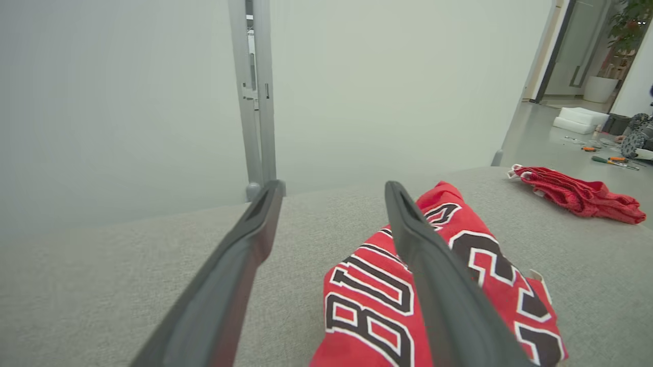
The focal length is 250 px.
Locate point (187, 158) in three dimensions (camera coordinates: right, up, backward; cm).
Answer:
(-33.4, 4.1, -59.3)

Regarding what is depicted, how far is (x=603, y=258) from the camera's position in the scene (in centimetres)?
30.8

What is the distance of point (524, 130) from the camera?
2521 millimetres

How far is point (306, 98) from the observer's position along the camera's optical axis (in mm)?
642

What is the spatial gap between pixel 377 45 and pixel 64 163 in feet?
2.529

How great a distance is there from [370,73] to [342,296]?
63.5 centimetres

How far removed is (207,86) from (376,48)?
431 mm

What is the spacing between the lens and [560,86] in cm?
428.3

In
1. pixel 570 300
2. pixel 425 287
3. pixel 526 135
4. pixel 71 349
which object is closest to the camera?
pixel 425 287

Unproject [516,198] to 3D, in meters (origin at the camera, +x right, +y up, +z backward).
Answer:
(0.338, -0.040, -0.439)

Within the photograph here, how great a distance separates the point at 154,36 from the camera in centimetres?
47.1

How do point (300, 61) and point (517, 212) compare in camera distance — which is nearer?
point (517, 212)

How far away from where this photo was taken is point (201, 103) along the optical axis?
21.83 inches

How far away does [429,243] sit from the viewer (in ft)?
0.245

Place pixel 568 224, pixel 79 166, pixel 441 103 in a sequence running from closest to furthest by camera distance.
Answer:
pixel 568 224, pixel 79 166, pixel 441 103

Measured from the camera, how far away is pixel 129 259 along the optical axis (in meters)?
0.267

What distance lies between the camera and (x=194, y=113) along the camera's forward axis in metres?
0.557

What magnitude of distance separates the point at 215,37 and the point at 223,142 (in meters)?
0.231

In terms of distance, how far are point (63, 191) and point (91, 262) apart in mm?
413

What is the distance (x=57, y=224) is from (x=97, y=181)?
5.65 inches

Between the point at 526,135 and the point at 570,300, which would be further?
the point at 526,135

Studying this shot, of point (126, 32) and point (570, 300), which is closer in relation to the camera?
point (570, 300)

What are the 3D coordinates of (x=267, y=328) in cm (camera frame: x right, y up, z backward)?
(-5.0, -12.9, -20.8)
